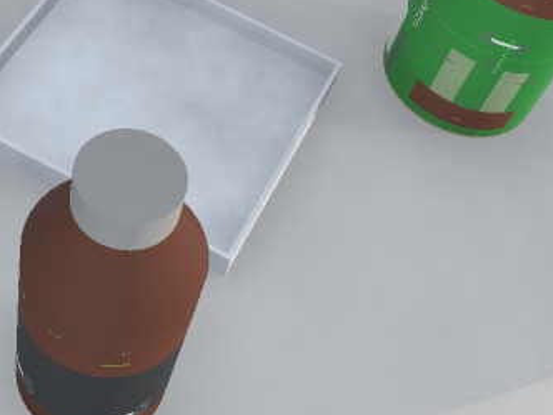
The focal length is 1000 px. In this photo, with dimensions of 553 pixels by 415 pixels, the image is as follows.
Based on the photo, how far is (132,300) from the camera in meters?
0.271

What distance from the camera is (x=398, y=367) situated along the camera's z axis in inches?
15.37

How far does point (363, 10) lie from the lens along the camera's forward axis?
1.621ft

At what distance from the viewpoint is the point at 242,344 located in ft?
1.246

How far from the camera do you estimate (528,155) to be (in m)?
0.467

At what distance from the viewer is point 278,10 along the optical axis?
48.1 cm

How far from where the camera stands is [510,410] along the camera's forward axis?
1.416 feet

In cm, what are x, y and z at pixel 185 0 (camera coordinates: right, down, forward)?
(-4.2, -9.4, 46.1)

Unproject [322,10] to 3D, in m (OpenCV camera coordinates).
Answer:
(0.021, -0.094, 0.488)

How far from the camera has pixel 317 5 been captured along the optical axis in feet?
1.603

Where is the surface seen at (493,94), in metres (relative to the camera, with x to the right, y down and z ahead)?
(0.092, -0.048, 0.435)

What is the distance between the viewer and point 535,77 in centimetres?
43.1
